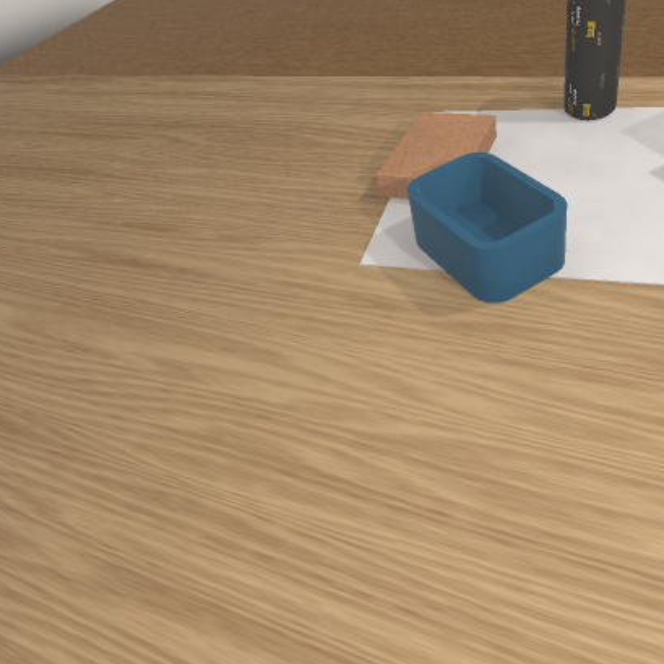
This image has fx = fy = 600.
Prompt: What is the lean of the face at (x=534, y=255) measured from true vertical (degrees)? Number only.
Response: 0

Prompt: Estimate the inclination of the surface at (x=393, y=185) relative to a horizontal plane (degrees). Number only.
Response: 90

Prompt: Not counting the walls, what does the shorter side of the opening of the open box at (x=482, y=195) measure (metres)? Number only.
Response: 0.070

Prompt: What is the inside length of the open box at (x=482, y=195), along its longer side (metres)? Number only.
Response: 0.105

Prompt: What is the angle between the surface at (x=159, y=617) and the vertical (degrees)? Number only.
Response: 90

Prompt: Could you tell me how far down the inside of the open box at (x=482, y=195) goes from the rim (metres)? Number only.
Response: 0.046

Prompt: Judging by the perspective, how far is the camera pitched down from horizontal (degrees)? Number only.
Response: 45

